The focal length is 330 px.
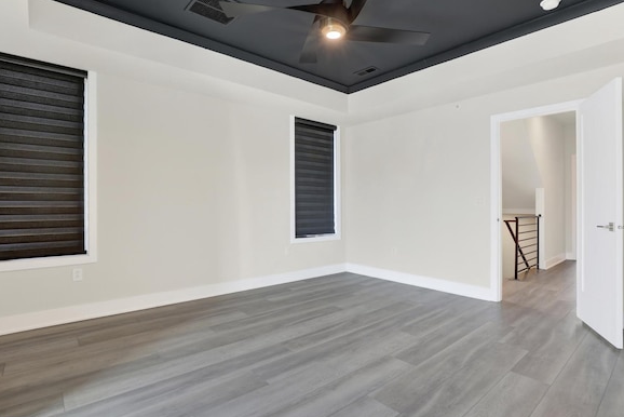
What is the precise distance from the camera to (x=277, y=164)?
4876mm

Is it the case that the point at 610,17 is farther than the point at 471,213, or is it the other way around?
the point at 471,213

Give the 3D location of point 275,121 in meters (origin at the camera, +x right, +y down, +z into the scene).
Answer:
(-0.54, -1.28, 4.83)

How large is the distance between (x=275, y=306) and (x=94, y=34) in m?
3.13

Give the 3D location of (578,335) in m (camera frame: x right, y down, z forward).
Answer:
(2.34, 1.12, 2.93)

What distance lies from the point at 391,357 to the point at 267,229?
2.68 metres

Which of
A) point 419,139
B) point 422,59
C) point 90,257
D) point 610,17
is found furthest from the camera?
point 419,139

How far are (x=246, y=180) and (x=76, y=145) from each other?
6.38ft

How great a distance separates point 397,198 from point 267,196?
1966mm

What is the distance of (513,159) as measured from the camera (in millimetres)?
5589

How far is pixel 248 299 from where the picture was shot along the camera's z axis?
13.1 feet

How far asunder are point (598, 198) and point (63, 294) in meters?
5.03

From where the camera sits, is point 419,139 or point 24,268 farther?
point 419,139

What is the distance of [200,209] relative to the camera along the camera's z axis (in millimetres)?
4086

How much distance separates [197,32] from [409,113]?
9.90ft

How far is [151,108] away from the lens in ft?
12.1

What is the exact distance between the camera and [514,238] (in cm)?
524

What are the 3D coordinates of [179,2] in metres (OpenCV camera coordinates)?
(-1.13, -1.76, 2.81)

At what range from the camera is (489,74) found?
11.2 feet

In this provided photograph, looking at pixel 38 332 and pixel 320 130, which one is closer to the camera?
pixel 38 332

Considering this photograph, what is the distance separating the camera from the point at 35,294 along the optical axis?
9.98 ft

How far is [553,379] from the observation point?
219 centimetres

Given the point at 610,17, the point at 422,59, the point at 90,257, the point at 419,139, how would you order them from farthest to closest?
the point at 419,139, the point at 422,59, the point at 90,257, the point at 610,17
